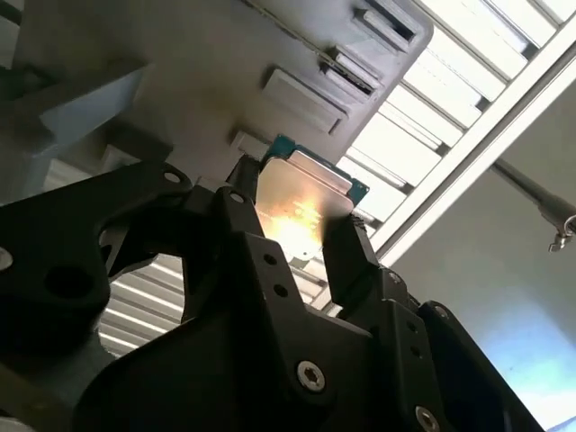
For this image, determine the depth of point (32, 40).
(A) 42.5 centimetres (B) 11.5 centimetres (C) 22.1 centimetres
(C) 22.1 centimetres
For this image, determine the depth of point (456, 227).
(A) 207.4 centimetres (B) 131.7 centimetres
(B) 131.7 centimetres
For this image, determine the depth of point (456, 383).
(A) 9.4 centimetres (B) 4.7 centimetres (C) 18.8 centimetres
(A) 9.4 centimetres
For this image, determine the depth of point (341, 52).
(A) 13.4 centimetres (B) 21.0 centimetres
(B) 21.0 centimetres
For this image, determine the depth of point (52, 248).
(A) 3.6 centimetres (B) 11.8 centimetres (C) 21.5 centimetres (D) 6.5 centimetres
(D) 6.5 centimetres
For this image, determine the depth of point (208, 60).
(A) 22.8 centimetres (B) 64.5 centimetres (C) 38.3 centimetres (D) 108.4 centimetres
(A) 22.8 centimetres
